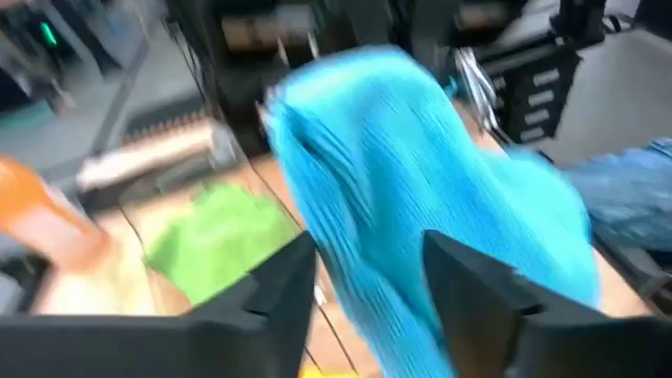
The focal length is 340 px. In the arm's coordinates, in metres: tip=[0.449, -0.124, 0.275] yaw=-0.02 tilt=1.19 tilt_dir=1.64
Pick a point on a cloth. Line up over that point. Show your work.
Cloth: at (420, 211)
Where the gripper would land: (375, 269)
Offset right in the image ≈ 0.020 m
Offset up in the image ≈ 0.020 m
Image right, in the arm's axes = (cos(yaw), sin(yaw)) = (cos(-0.02), sin(-0.02)) = (1.000, -0.020)
Image up, in the arm's axes = (-sin(yaw), cos(yaw)) = (0.020, 1.000)
Move = offset right × image right + offset up × image up = 0.020 × (1.000, -0.020) + 0.020 × (0.020, 1.000) = (0.020, 0.020) m
Target = tip + move = (0.449, -0.124) + (0.020, 0.020) = (0.469, -0.104) m
Length of the move = √(0.020² + 0.020²) = 0.028 m
Lined up before the move (within 0.02 m)? 0.028 ≥ 0.02, so no
